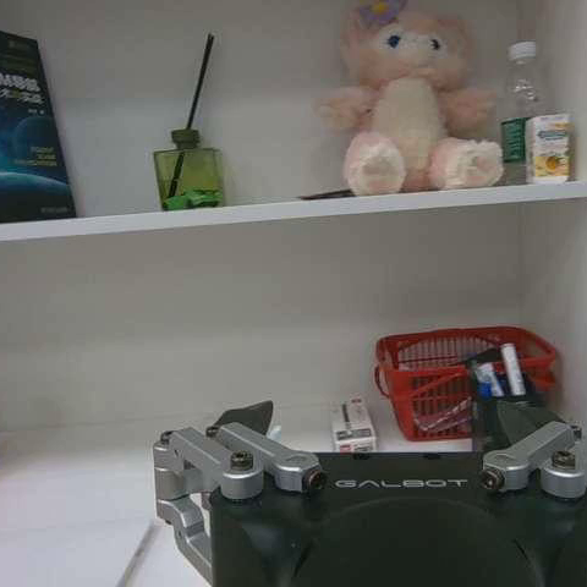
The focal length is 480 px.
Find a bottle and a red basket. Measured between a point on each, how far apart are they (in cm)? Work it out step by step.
Bottle: pixel (524, 100), depth ≈ 60.8 cm
Red basket: pixel (426, 378), depth ≈ 64.1 cm
Difference across the image ≈ 37.7 cm
Depth difference = 64.1 - 60.8 = 3.3 cm
Distance = √(difference across the image² + depth difference²) = √(37.7² + 3.3²) = 37.8 cm
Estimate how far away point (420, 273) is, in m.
0.79
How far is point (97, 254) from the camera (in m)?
0.76
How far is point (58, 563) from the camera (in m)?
0.47
